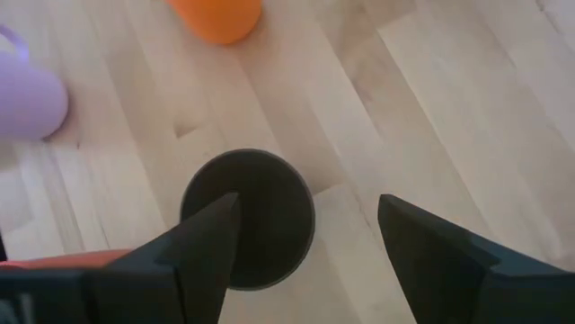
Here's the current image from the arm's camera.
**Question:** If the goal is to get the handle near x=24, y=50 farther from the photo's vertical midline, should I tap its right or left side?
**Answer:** right

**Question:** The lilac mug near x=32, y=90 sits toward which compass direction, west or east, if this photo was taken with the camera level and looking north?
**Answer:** west

